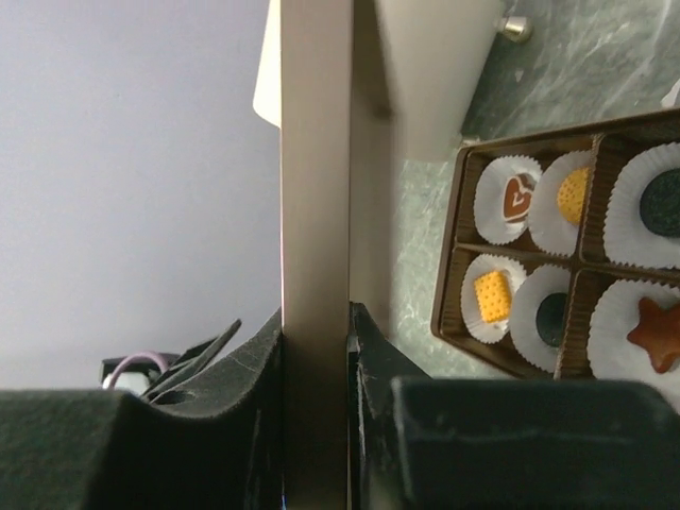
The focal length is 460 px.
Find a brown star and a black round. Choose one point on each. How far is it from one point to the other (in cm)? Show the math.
Brown star: at (661, 334), depth ≈ 30.5 cm
Black round: at (677, 207), depth ≈ 30.2 cm
Offset across the image ≈ 8.4 cm
Depth offset = 30.5 - 30.2 = 0.3 cm
Distance = √(offset across the image² + depth offset²) = √(8.4² + 0.3²) = 8.4 cm
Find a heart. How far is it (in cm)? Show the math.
Pixel: (517, 193)
Edge pixels: (513, 222), (521, 175)
Span in the image = √((521 - 513)² + (222 - 175)²) = 48 px
Actual span ≈ 4.6 cm
Distance from the camera = focal length · actual span / span in the image = 460 · 4.6 / 48 = 44.1 cm
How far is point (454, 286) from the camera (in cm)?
47.6
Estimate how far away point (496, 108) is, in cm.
51.0
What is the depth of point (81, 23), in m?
0.63
